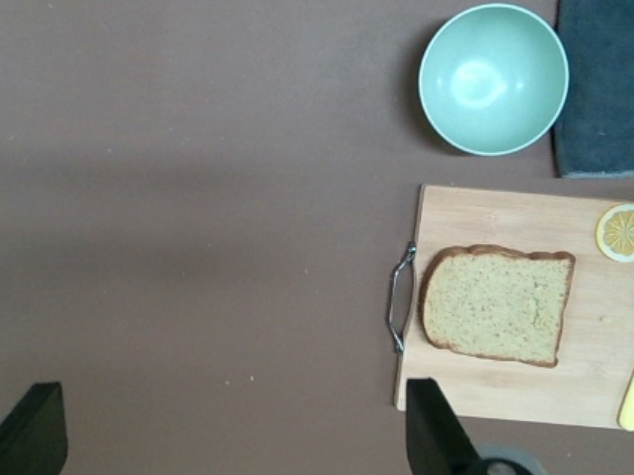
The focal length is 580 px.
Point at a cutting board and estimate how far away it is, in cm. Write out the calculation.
Location: (579, 391)
Endpoints: (560, 422), (580, 198)
Span in pixels = √((580 - 560)² + (422 - 198)²) = 225 px
True span ≈ 23.6 cm
Distance = focal length × true span / span in pixels = 580 × 23.6 / 225 = 60.8 cm
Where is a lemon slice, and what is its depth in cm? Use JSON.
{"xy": [625, 231], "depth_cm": 56.9}
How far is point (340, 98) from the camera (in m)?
0.567
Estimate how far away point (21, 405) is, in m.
0.135
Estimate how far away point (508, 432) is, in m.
0.609
